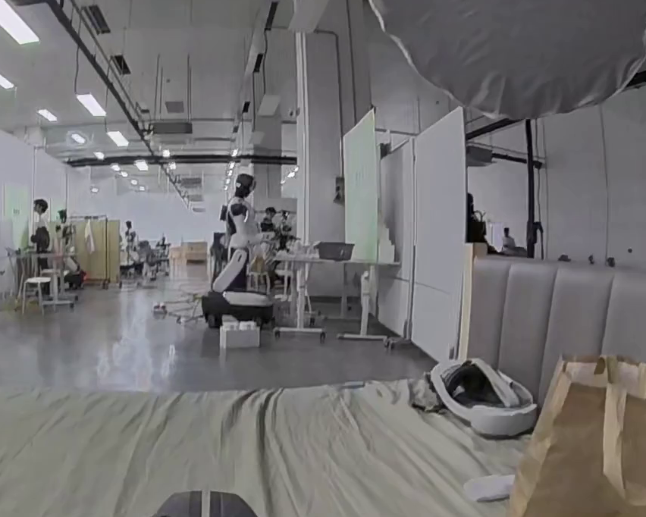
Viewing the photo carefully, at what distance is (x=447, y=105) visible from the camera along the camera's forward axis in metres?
7.412

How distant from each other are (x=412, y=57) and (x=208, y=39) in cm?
651.0

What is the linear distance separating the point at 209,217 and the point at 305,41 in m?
3.239

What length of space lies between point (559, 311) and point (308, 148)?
18.504 ft

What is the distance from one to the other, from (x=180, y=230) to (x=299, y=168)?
226.4cm

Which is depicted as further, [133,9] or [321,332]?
[133,9]

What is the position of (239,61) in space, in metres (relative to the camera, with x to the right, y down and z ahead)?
(-1.283, -3.515, 7.142)

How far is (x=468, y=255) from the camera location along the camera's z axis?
1229 millimetres

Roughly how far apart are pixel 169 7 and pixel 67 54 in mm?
1813

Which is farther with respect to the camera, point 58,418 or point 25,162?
point 25,162

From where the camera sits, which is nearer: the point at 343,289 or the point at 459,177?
the point at 459,177

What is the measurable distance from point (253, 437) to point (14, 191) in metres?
7.493

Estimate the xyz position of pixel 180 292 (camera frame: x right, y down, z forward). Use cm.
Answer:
(-204.7, 48.4, 600.2)

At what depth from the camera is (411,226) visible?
376.3 centimetres

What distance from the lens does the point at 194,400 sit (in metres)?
0.928

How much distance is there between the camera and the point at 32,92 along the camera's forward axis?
6.120 m

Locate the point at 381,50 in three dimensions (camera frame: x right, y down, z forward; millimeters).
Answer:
(1143, -3494, 6904)

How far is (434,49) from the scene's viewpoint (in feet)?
3.893

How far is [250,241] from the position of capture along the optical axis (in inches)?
168.54

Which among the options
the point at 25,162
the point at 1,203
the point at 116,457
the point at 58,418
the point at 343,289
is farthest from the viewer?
the point at 25,162

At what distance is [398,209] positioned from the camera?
13.363 feet

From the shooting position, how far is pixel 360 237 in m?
4.385

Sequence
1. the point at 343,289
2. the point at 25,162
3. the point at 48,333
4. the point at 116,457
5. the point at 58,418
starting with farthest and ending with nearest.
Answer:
the point at 25,162 → the point at 343,289 → the point at 48,333 → the point at 58,418 → the point at 116,457
